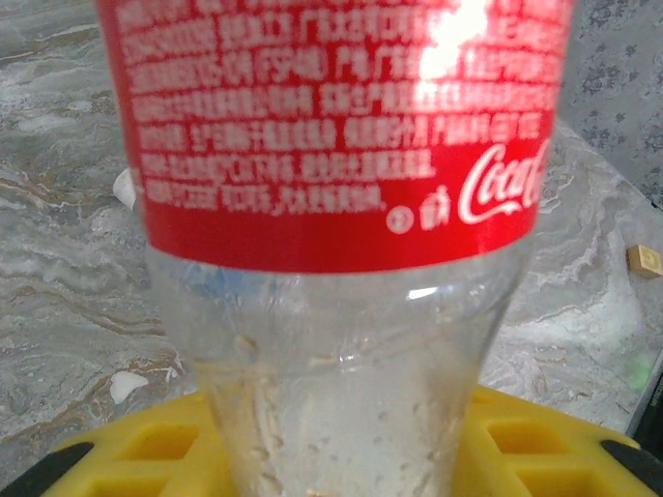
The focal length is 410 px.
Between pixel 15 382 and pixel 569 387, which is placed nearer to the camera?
pixel 15 382

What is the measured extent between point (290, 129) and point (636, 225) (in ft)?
1.875

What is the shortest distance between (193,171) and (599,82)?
673 millimetres

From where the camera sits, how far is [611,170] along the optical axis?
0.524 m

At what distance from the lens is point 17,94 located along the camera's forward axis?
1.063ft

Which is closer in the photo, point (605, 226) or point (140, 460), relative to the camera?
point (140, 460)

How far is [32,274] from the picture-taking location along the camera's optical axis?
0.883ft

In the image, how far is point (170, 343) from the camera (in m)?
0.275

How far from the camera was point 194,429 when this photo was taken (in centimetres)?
6.9

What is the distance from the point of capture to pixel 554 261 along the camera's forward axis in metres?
0.419

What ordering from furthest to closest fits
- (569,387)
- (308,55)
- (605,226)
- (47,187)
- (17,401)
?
(605,226) → (569,387) → (47,187) → (17,401) → (308,55)

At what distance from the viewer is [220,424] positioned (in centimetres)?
6.3

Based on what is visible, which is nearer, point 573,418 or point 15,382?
point 573,418

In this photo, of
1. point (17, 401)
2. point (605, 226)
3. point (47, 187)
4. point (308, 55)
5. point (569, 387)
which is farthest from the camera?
point (605, 226)

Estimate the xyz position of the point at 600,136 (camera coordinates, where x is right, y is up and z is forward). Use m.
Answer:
(0.390, 0.167, 0.594)

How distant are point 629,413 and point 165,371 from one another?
1.293 ft

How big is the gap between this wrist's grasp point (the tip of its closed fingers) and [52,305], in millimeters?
255

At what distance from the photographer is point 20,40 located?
0.347 meters

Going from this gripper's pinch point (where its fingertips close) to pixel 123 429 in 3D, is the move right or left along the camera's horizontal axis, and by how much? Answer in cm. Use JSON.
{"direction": "left", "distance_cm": 3.7}

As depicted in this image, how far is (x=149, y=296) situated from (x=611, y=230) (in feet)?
1.611

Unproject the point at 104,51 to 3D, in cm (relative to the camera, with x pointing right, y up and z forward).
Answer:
(-21.3, 18.2, 36.9)

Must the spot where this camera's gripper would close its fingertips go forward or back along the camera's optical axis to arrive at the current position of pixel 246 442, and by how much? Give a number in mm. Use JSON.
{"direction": "back", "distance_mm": 34}

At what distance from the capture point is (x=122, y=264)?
29.0 cm

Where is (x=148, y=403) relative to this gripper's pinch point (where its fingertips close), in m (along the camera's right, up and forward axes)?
(-0.121, -0.063, 0.164)

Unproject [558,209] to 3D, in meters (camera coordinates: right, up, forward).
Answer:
(0.252, 0.045, 0.457)

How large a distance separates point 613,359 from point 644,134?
0.354 m

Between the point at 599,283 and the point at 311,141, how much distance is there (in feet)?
1.540
